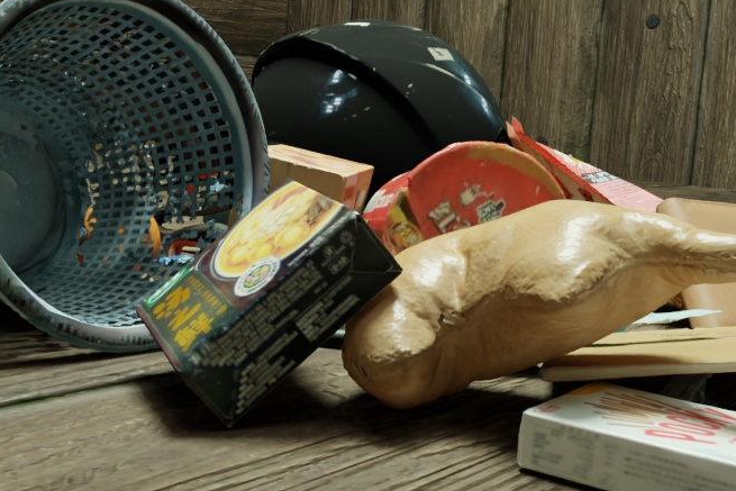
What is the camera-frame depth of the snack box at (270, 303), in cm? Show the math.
Opposite edges: (178, 374), (361, 217)
Physical size parallel to the image plane: about 12.5 cm
Apparent size = sqrt((361 - 178)^2 + (374 - 217)^2) = 241 px
Focal length: about 1030 px
Depth = focal length * physical size / apparent size = 1030 * 12.5 / 241 = 53.4 cm
